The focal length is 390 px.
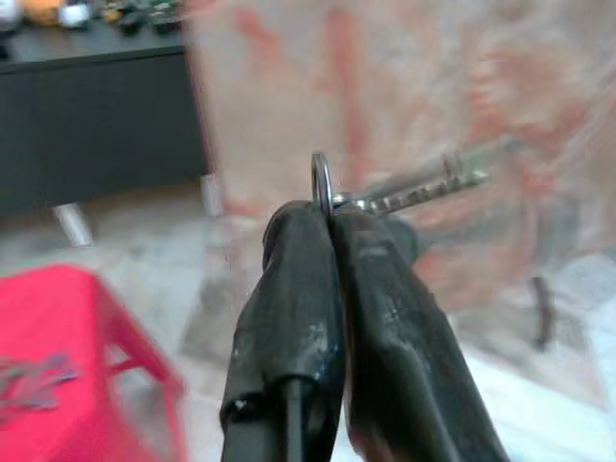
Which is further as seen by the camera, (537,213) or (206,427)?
(206,427)

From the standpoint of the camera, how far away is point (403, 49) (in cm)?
36.3

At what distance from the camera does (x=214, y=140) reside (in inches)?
13.26

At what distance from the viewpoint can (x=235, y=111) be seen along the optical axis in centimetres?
33.0

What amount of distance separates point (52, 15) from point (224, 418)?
4.093 feet

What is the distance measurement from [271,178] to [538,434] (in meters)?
0.80

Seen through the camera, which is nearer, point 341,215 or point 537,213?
point 341,215

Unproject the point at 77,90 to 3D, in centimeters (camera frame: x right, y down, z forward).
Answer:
(-50.1, -29.0, 84.6)

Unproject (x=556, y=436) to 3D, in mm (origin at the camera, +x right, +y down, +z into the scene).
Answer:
(506, 431, 782)

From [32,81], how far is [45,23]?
0.919ft

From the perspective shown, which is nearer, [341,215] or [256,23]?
[341,215]

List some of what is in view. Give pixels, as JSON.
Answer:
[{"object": "key ring", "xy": [321, 189]}]

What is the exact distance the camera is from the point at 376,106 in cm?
38.6

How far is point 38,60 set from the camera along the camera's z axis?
2.615 ft

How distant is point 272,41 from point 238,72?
0.04 metres

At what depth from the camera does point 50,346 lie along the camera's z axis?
0.43m

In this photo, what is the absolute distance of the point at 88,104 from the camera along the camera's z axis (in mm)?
867

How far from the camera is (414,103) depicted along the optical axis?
403mm
